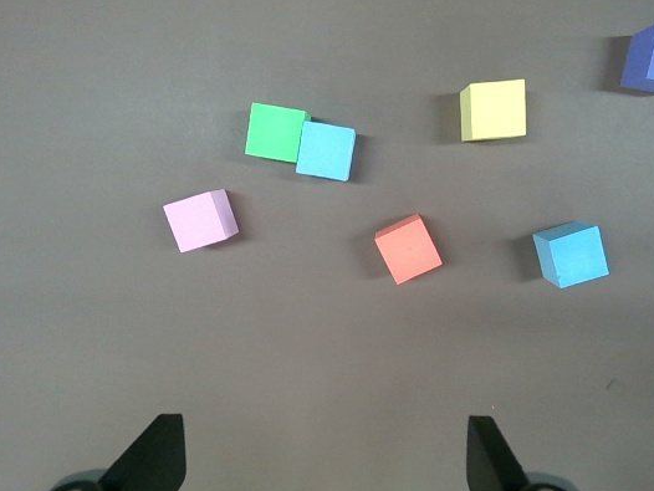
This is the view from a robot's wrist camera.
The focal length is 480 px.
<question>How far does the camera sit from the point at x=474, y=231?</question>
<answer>Estimated at 61.8 cm.</answer>
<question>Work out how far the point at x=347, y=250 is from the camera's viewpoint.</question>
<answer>Roughly 63.7 cm from the viewpoint.</answer>
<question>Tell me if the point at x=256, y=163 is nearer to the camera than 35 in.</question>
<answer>yep</answer>
